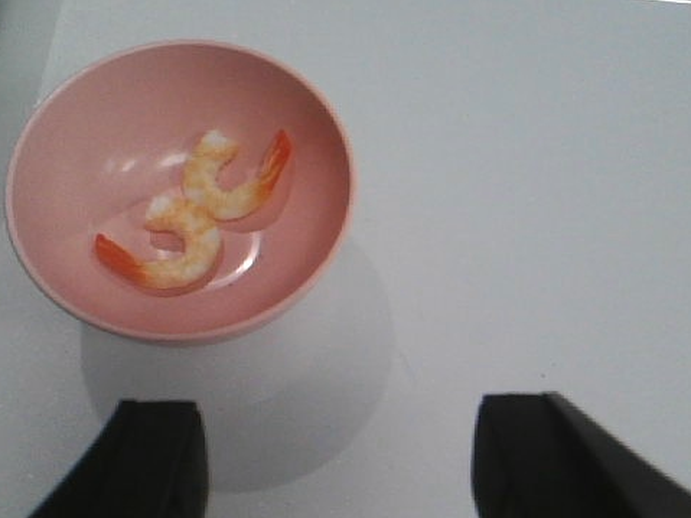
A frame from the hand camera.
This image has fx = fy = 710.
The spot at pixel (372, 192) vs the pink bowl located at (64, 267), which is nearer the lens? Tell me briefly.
Closer: the pink bowl located at (64, 267)
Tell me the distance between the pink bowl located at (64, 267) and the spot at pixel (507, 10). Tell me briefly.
277 mm
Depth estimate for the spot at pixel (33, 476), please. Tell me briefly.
The camera is 283 mm from the spot at pixel (33, 476).
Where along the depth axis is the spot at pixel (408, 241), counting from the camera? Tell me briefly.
Maybe 339 mm.
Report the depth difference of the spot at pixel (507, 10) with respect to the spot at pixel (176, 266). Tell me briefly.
Close to 94 mm.
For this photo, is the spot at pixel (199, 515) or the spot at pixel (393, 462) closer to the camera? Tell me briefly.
Closer: the spot at pixel (199, 515)
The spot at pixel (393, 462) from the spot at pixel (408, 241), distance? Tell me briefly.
approx 103 mm
